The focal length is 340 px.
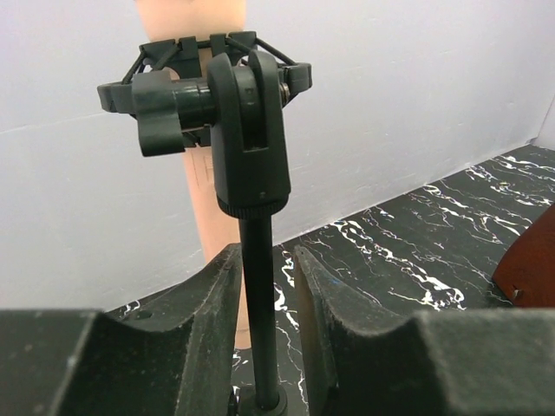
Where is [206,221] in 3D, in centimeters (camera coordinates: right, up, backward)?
(-3.5, -0.6, -18.6)

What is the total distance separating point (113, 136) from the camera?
1.106 ft

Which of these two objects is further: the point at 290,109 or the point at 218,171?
the point at 290,109

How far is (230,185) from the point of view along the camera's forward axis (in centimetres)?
8.9

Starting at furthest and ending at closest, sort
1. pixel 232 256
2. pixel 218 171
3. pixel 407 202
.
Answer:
pixel 407 202 → pixel 232 256 → pixel 218 171

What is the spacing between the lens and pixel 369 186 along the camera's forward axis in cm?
57.8

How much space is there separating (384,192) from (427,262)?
0.551ft

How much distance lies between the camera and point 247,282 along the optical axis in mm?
121

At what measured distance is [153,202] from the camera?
1.281ft

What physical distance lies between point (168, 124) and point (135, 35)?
0.288 metres

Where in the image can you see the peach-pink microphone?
(211,204)

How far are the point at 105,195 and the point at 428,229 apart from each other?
46.4cm

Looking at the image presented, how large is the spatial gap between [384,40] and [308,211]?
10.30 inches

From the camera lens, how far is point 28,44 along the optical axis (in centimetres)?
27.2

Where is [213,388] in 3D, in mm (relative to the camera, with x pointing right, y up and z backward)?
(-12, -39, -73)

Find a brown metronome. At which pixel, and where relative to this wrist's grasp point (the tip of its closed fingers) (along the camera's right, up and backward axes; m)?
(531, 260), offset (0.298, -0.038, -0.232)

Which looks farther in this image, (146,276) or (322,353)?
(146,276)

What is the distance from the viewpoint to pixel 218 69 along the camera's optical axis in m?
0.079

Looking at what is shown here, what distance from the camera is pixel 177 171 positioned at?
389mm
